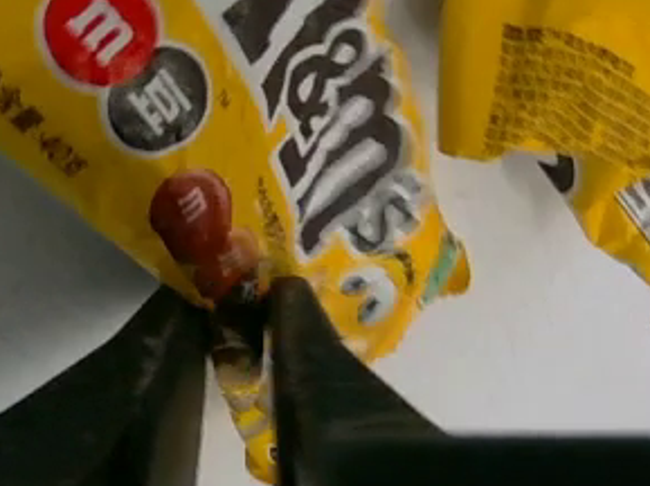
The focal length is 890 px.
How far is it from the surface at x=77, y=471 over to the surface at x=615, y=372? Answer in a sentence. Measured point to point, the surface at x=77, y=471 and the surface at x=615, y=372 are 32.7 cm apart.
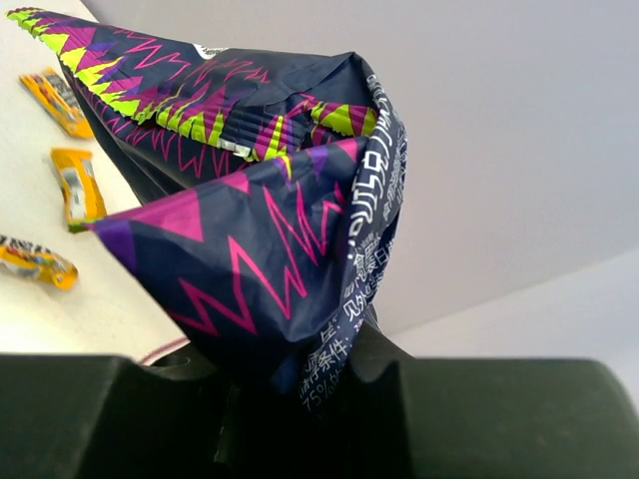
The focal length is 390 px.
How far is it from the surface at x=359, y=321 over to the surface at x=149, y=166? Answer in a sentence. Measured point to point, the surface at x=359, y=321 and the surface at x=149, y=166 are 7.6 cm apart.
